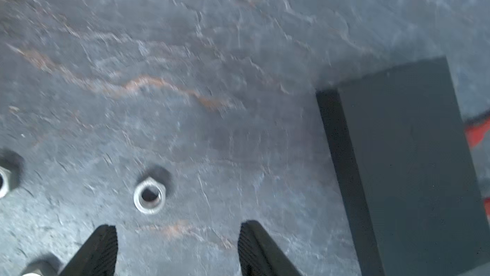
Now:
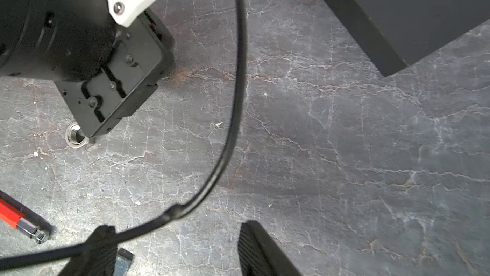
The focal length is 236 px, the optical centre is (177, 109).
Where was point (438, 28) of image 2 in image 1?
[425, 273]
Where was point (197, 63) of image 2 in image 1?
[196, 219]
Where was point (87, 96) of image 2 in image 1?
moved
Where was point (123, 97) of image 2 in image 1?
moved
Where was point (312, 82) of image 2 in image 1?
[303, 270]
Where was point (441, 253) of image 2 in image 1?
out of view
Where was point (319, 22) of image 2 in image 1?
[327, 206]
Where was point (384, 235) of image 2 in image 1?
out of view
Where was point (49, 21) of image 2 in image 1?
moved
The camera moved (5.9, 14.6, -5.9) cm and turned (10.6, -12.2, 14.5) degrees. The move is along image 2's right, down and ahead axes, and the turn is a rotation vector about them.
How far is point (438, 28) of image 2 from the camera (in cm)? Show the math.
Match in image 1: (425, 273)
Lens distortion: small, but non-square pixels can throw off triangulation
Depth ≈ 17.5 cm
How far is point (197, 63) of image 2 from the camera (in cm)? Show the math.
Match in image 1: (196, 219)
Lens distortion: small, but non-square pixels can throw off triangulation
Depth ≈ 22.3 cm
